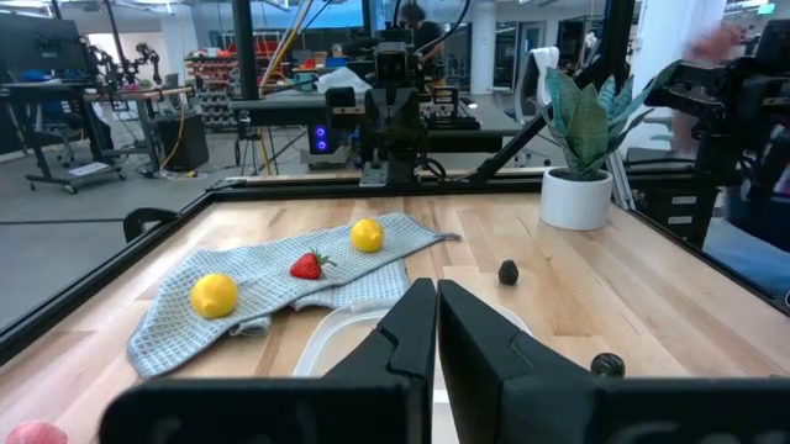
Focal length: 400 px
From which side should air be blown at the yellow toy lemon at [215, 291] to move it away from the photo's middle, left or right? Return JSON. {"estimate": "right"}
If the yellow toy lemon is the target, is a rightward correction in the camera view the wrong move? Return JSON. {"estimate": "yes"}
